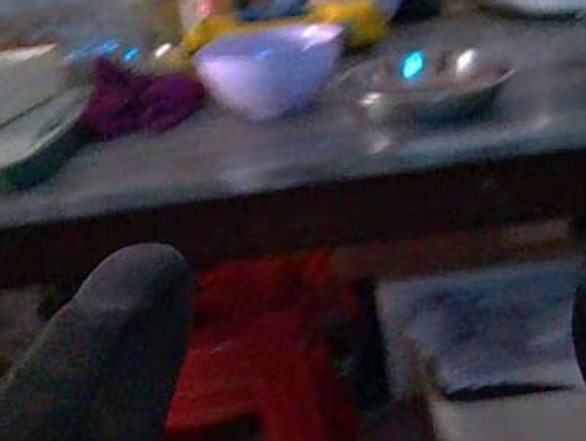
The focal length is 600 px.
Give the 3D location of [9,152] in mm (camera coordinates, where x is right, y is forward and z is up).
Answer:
(-240, 533, 58)

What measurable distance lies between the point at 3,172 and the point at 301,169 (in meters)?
0.240

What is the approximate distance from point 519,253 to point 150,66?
26.14 inches

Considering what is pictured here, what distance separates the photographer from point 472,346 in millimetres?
896

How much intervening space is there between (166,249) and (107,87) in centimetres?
57.5

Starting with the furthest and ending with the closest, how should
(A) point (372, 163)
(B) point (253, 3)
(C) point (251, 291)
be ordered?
(B) point (253, 3) → (C) point (251, 291) → (A) point (372, 163)

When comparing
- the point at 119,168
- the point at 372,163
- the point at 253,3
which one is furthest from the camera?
the point at 253,3

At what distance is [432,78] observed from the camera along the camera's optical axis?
0.562 m

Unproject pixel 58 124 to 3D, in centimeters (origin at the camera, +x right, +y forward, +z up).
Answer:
(-22.3, 59.4, 9.1)

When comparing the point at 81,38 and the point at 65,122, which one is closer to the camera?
the point at 65,122

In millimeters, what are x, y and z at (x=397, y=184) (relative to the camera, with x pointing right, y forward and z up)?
(81, 458, 28)

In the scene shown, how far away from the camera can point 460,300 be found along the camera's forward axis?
100.0cm

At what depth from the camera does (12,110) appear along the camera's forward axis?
0.623m

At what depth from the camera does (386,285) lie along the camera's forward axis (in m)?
1.028

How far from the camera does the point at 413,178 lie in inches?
17.83

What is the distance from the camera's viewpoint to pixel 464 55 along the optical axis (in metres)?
0.553

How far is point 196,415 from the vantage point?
0.721 metres

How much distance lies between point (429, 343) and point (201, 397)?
1.263 feet

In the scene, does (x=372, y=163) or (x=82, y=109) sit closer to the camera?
(x=372, y=163)

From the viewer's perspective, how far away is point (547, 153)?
0.437m

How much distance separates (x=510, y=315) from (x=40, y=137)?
0.729 metres

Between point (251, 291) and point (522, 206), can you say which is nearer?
point (522, 206)

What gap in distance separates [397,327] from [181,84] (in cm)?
60.9
